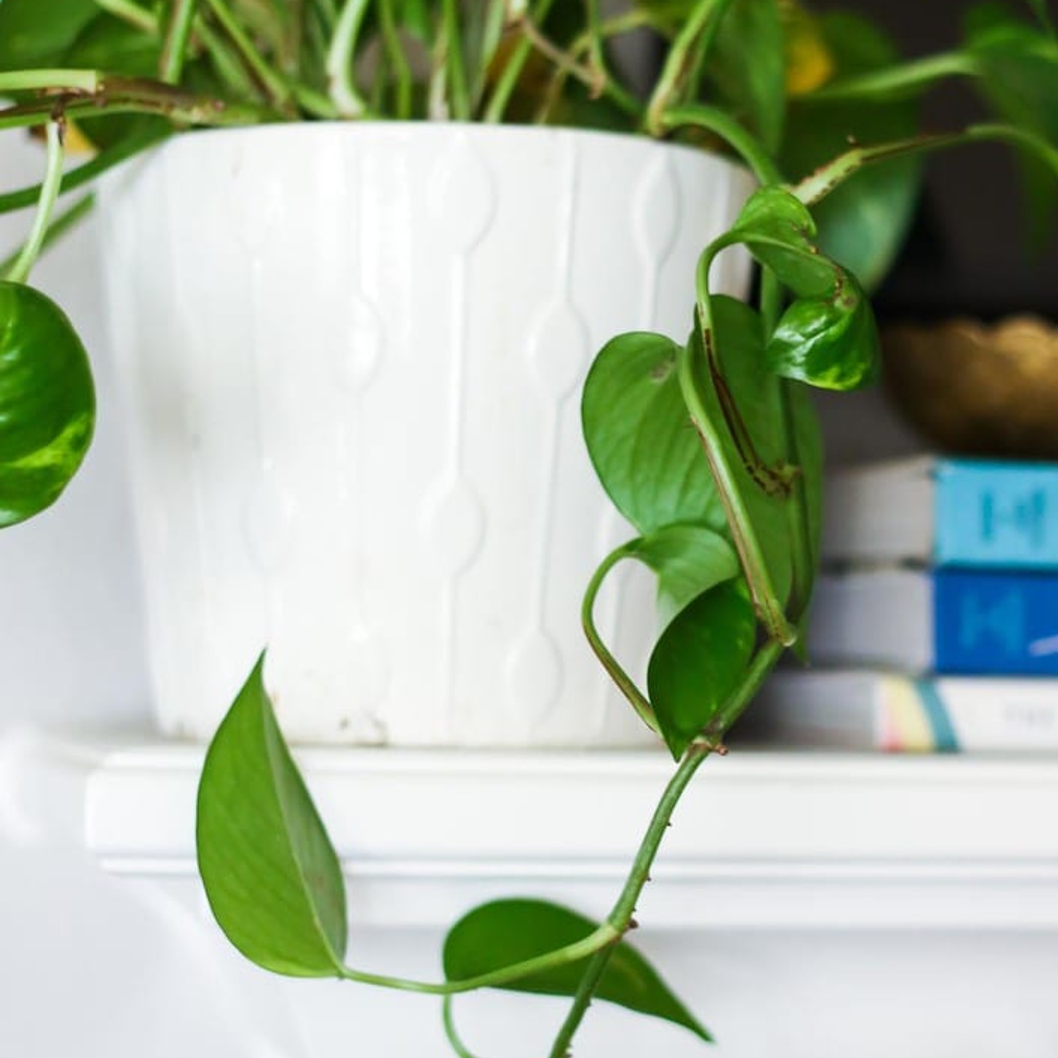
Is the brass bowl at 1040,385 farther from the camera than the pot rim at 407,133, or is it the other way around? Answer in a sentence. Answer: Given the brass bowl at 1040,385 and the pot rim at 407,133, the farther one from the lens is the brass bowl.
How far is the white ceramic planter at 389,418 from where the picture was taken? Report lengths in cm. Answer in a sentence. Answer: Measured from the camera, the white ceramic planter at 389,418 is 70.4cm away.
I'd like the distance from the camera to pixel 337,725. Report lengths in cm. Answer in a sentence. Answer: The camera sees pixel 337,725 at a depth of 71.2cm.
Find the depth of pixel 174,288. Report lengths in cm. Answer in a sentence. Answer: In camera coordinates, pixel 174,288 has a depth of 72.5cm.
